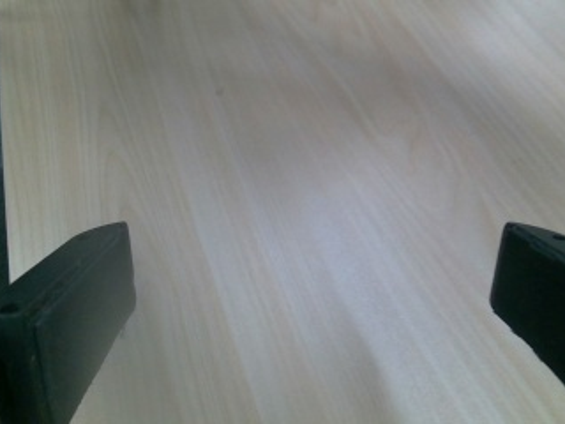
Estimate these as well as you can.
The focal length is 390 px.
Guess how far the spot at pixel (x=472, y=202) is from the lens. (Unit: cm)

roughly 21.1cm

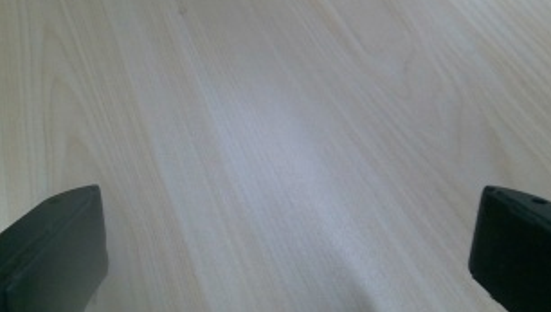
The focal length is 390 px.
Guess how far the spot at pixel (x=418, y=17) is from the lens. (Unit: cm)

roughly 22.5cm

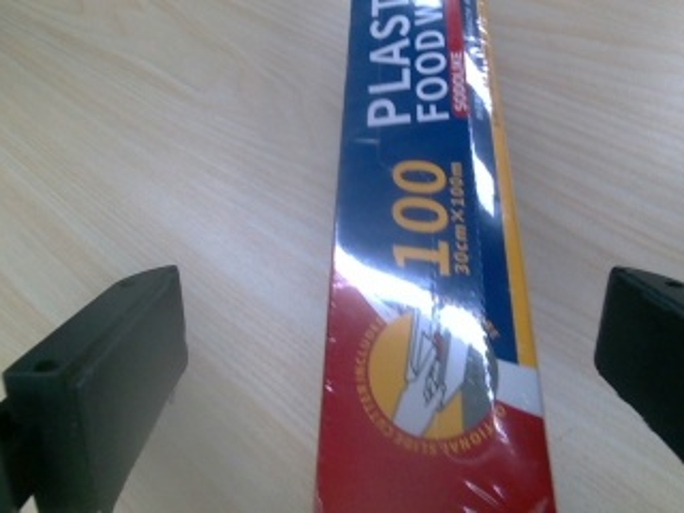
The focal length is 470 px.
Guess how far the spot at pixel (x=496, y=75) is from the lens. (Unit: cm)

roughly 21.9cm

